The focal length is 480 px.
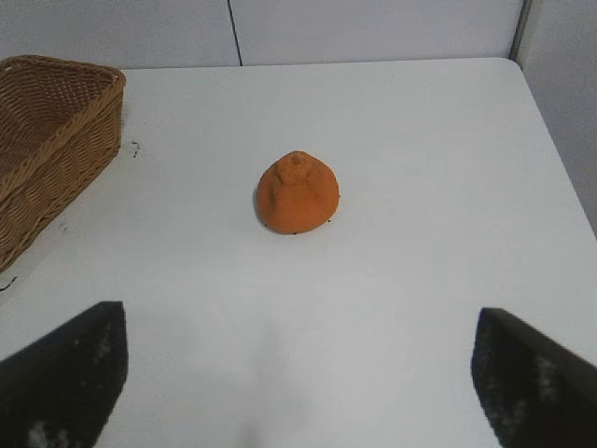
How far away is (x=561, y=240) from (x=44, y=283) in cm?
47.9

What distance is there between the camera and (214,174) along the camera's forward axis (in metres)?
0.54

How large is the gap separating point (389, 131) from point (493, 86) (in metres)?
0.17

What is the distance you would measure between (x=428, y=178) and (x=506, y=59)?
0.28 m

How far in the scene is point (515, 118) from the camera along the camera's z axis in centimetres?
57.6

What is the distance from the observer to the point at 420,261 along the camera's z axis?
437mm

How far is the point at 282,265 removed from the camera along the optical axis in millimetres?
444

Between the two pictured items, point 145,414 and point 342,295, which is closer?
point 145,414

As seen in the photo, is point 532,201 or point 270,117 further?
point 270,117

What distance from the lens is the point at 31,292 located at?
0.44 metres

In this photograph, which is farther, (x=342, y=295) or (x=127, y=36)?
(x=127, y=36)

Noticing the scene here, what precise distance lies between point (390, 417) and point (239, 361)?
0.12 metres

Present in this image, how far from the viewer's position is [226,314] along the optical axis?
16.19 inches

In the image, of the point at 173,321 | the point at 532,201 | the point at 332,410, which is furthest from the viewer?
the point at 532,201

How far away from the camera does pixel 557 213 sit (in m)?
0.47

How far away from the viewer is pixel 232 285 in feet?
1.42

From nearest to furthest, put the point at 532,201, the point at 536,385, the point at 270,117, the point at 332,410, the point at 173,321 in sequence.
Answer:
the point at 536,385 → the point at 332,410 → the point at 173,321 → the point at 532,201 → the point at 270,117

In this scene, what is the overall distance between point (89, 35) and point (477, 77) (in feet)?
1.79

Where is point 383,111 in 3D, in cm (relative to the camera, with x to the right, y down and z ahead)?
(10.4, -12.8, 60.5)

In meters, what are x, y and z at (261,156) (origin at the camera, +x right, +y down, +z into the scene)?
(-0.047, -0.066, 0.558)

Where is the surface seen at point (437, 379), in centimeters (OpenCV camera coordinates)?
(10.1, 12.4, 35.9)

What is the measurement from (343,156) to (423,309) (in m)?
0.21

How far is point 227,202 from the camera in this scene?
0.51m
